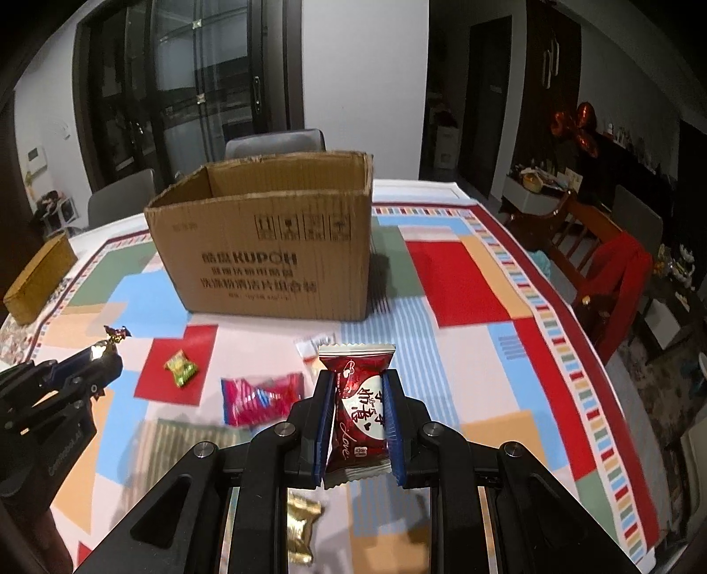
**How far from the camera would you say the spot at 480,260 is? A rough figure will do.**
Maybe 0.39 metres.

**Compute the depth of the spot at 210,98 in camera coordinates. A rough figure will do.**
0.99 metres from the camera.

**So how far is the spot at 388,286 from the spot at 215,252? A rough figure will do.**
About 0.21 metres apart.

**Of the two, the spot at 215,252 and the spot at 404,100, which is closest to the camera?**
The spot at 215,252 is nearer.

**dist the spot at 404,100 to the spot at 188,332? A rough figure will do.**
It's about 1.34 metres.

